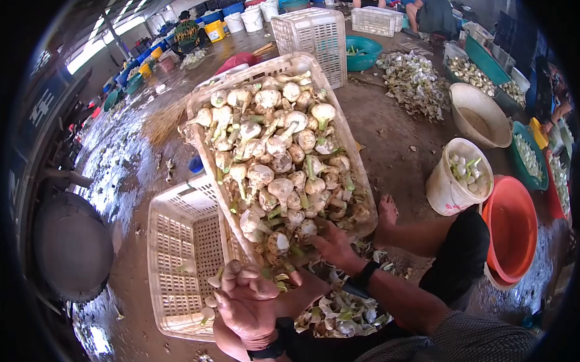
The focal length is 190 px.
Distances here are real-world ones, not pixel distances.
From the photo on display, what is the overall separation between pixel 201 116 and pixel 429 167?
38.58 inches

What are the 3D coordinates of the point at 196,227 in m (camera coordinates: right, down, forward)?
(-0.464, 0.226, 0.832)

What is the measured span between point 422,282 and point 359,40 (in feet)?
5.790

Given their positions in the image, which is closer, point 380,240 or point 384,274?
point 384,274

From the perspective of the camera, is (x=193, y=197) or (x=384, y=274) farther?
(x=193, y=197)

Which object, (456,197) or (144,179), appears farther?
(144,179)

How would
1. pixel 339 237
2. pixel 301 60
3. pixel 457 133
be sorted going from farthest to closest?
pixel 457 133
pixel 301 60
pixel 339 237

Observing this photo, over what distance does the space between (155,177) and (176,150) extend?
9.92 inches

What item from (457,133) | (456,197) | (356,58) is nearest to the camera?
(456,197)

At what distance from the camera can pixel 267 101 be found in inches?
15.83

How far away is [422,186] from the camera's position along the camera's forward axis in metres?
0.726

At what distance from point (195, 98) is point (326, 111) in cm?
32.8

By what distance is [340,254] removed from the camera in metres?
0.364

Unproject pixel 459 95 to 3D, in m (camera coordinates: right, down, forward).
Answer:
(1.212, -0.635, 0.829)

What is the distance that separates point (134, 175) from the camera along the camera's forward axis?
3.951 feet

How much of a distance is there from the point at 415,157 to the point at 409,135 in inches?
5.91

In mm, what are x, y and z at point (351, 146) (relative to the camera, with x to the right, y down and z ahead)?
(152, -88, 450)

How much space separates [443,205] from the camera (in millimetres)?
594

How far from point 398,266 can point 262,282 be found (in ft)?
2.060

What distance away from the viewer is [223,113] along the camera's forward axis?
1.325 ft

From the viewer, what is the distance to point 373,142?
86.8 cm

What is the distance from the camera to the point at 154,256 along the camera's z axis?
1.693 feet

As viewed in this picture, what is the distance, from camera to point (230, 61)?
1073 millimetres
